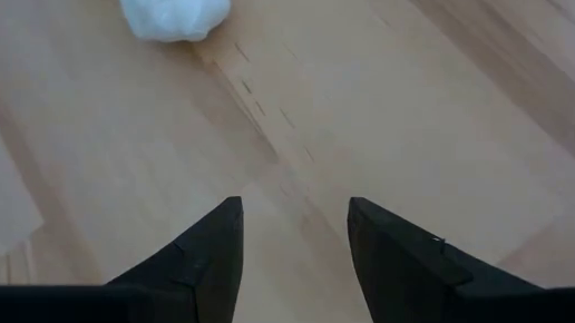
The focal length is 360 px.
So how far away from us is the spot at (x=273, y=232) in this picture in cm?
Answer: About 19.5cm.
What's the distance to the spot at (x=367, y=117) from the camera position in cm?
Answer: Looks like 19.7cm.
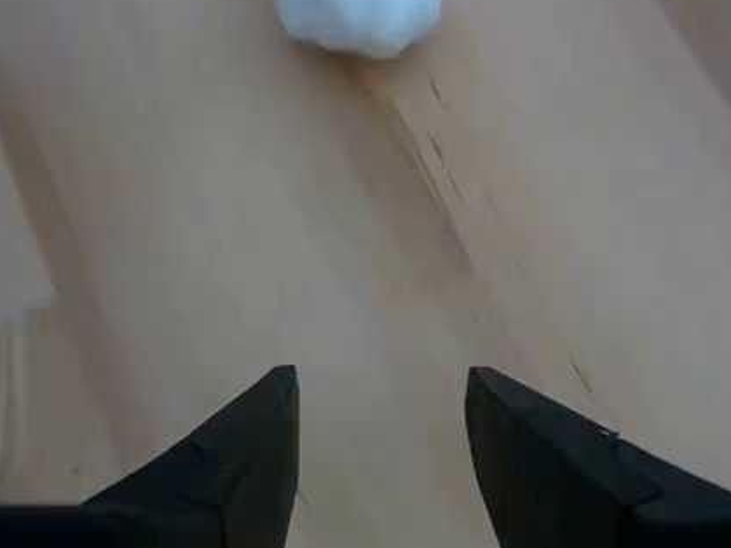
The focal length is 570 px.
So how far away from us is the spot at (x=100, y=49) in this picture in cm?
Answer: About 22.5cm.
What's the distance to the spot at (x=304, y=35) from the camera position in cm?
Answer: Looks like 20.1cm.
